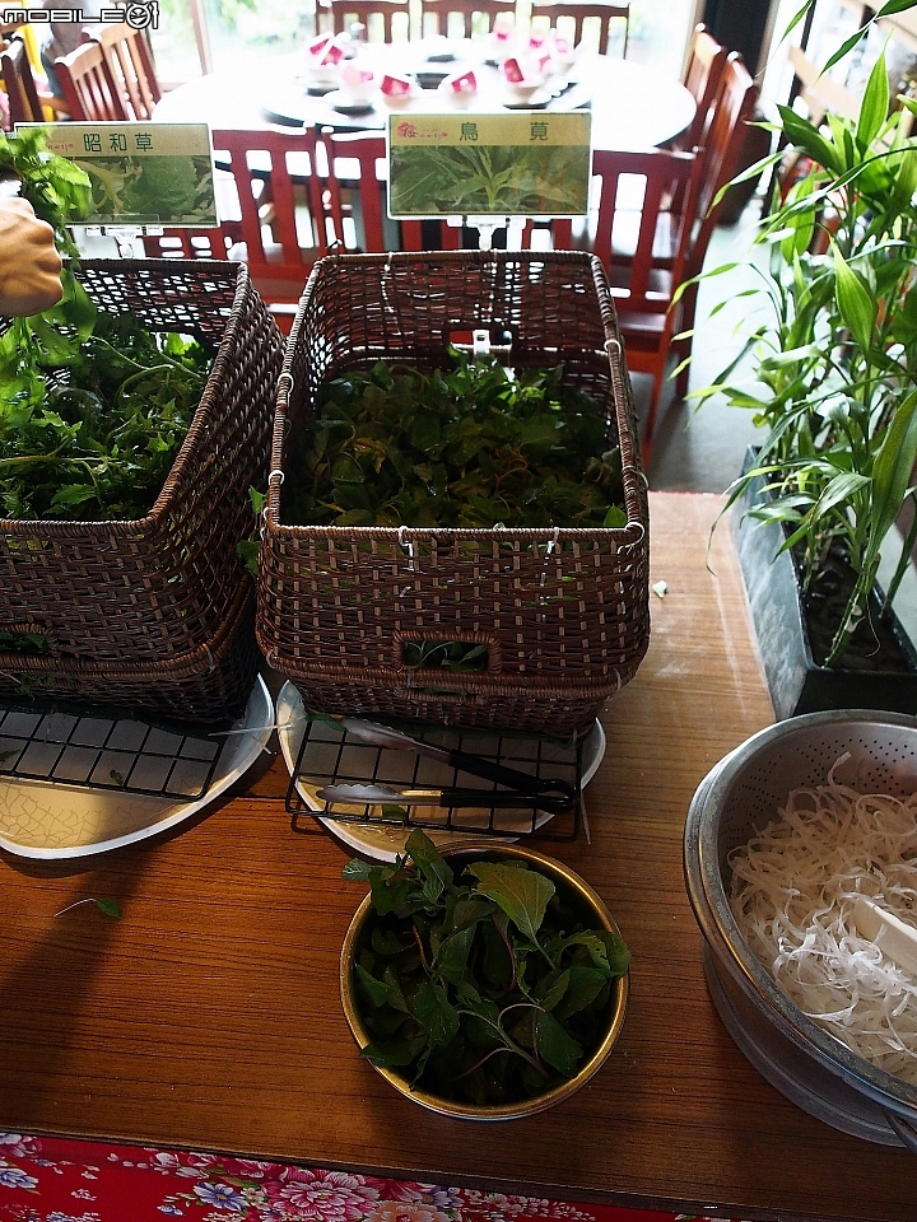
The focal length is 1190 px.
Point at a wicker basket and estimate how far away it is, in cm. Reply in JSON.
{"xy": [456, 573], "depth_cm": 100.3}
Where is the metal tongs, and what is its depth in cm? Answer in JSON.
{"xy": [450, 796], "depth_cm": 114.6}
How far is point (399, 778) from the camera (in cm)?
116.7
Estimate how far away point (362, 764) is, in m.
1.19
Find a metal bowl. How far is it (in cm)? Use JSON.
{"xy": [496, 1109], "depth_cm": 89.9}
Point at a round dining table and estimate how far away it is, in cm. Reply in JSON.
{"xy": [582, 85], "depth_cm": 289.7}
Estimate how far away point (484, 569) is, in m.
1.00
